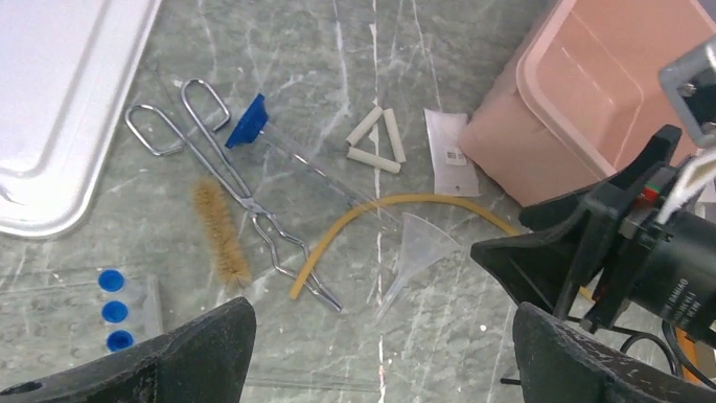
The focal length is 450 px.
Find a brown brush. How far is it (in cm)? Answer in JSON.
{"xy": [234, 274], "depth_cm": 35.8}
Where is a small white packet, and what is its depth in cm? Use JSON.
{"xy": [456, 180], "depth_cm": 49.0}
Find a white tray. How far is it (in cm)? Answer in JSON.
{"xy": [46, 75], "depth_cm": 33.1}
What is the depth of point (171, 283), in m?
0.356
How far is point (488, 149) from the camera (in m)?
0.465
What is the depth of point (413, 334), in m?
0.440
